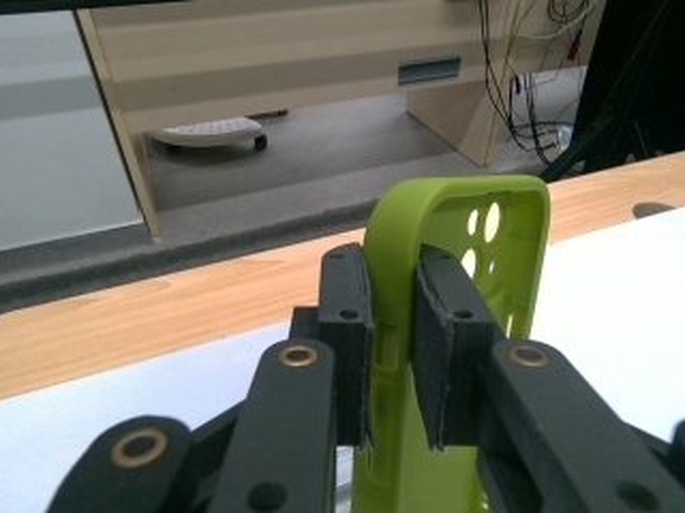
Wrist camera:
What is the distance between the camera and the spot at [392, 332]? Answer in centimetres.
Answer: About 10 cm from the camera.
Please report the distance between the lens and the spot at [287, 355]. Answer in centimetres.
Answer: Maybe 7 cm.
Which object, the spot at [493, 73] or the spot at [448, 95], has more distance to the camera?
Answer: The spot at [448, 95], by depth.
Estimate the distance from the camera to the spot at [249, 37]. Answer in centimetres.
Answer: Maybe 117 cm.
